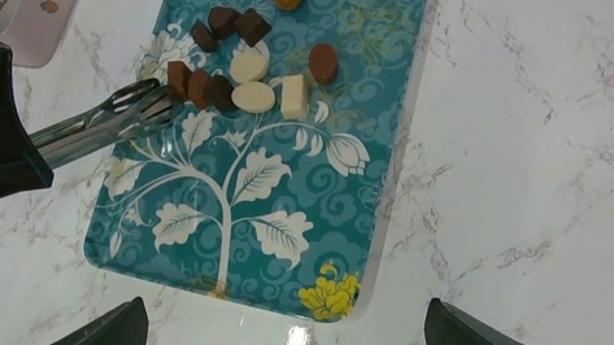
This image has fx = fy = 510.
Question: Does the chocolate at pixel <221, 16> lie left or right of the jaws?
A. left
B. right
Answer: A

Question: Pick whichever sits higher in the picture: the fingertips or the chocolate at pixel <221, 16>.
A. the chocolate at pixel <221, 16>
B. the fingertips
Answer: A

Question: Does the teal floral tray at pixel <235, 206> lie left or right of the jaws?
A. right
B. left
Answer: B

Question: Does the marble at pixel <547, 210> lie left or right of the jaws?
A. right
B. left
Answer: A

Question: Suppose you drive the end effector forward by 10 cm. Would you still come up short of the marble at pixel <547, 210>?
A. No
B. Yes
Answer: B

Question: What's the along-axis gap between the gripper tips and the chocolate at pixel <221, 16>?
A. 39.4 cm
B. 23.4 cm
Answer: A

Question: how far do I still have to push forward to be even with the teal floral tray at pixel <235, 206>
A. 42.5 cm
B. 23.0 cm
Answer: B

